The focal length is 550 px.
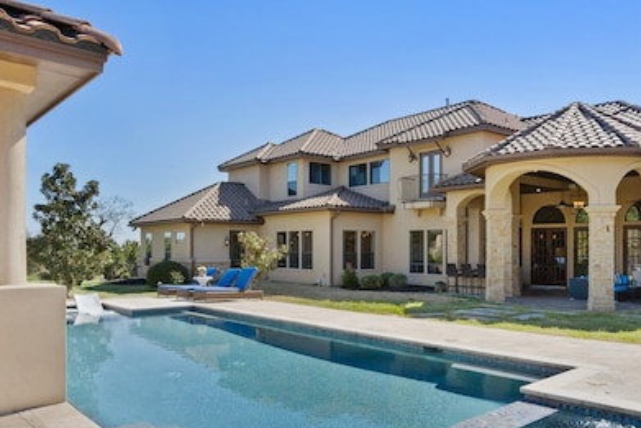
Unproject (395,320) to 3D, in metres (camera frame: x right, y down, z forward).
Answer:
(1.93, 2.71, 13.70)

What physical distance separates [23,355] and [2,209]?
1490mm

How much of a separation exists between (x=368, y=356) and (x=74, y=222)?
17367 mm

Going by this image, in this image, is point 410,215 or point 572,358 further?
point 410,215

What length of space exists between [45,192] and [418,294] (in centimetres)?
1619

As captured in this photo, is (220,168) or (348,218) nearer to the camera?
(348,218)

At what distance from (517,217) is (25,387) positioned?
55.5 ft

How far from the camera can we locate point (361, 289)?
23.1 meters

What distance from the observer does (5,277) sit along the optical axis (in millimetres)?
5908

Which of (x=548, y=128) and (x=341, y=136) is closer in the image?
(x=548, y=128)

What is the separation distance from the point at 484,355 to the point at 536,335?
2.43m

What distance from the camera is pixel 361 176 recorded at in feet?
90.9

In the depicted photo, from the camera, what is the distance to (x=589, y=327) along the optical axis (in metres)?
11.9

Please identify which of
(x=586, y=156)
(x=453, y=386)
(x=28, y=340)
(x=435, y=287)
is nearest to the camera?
(x=28, y=340)

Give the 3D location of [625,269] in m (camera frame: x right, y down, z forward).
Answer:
(11.67, 2.12, 20.08)

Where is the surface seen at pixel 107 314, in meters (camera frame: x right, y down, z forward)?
(-6.22, 2.99, 16.66)

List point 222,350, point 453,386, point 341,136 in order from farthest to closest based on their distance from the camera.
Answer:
point 341,136, point 222,350, point 453,386

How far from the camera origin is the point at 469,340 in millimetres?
10379

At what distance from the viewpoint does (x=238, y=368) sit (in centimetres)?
985

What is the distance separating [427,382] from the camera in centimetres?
845

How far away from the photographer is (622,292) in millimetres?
17387

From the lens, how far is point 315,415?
22.9ft

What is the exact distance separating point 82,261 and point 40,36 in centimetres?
1737
